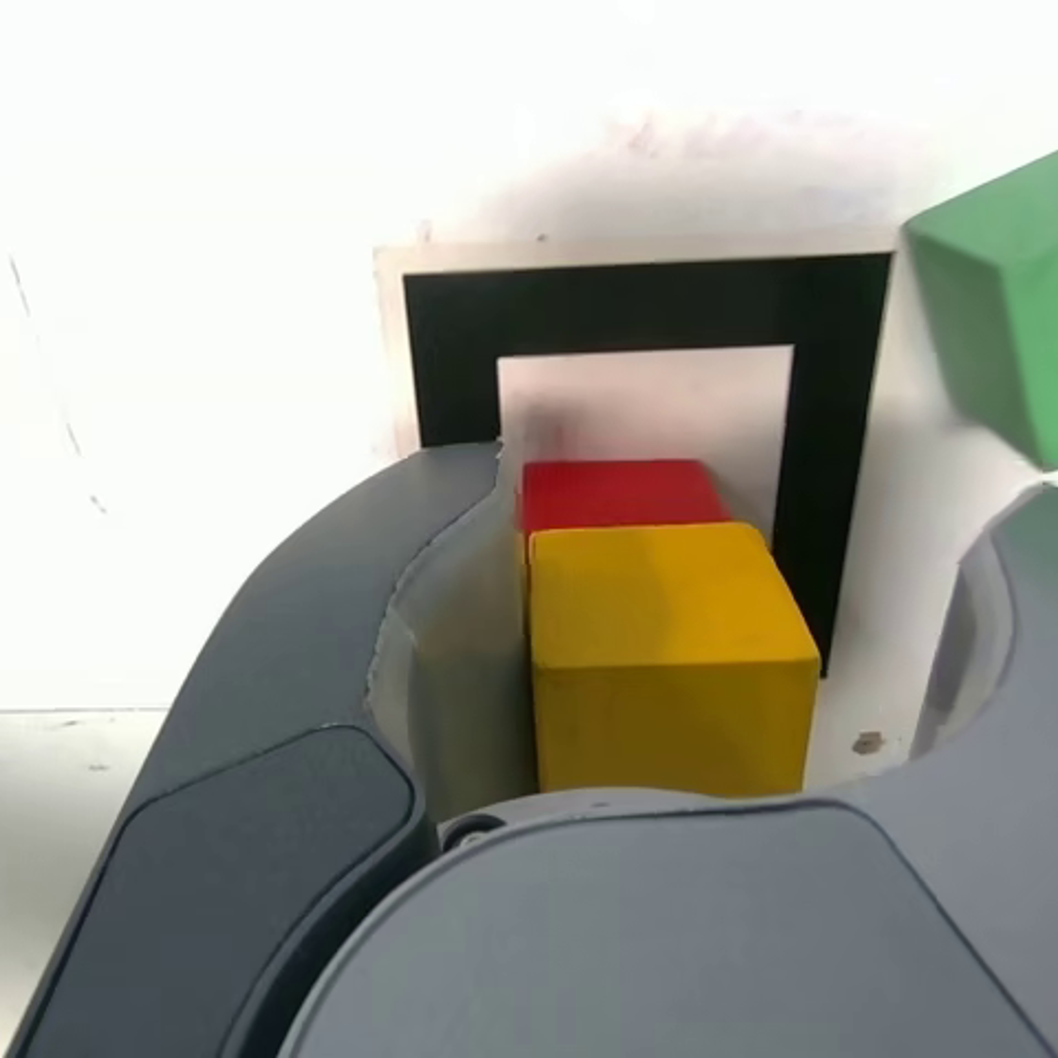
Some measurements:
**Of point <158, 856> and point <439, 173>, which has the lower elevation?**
point <439, 173>

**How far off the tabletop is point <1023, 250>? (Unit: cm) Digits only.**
3.6

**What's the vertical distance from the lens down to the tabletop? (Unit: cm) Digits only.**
17.5

